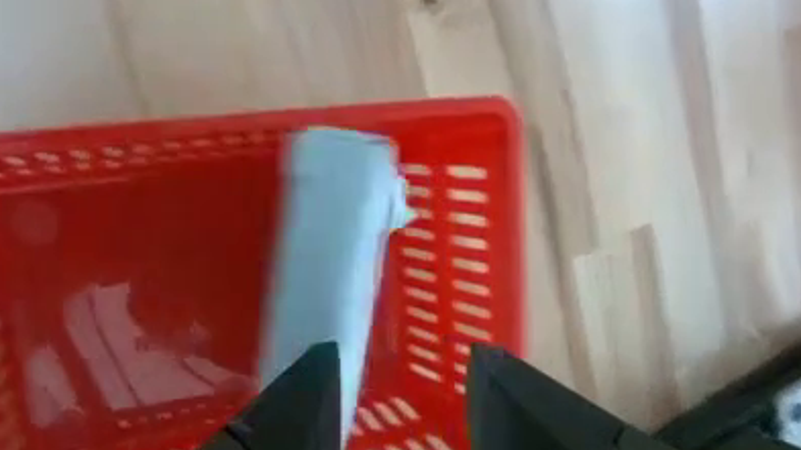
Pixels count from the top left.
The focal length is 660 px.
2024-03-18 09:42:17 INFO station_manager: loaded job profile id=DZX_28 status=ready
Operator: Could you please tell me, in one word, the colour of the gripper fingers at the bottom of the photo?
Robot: Black
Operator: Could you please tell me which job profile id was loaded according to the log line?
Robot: The job profile id that was loaded is DZX_28.
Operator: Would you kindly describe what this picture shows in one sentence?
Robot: A gripper's dark fingers are held over a red plastic basket containing a long, pale box-like object, on a light wooden surface.
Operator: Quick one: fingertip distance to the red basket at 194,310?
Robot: Around 10.8cm
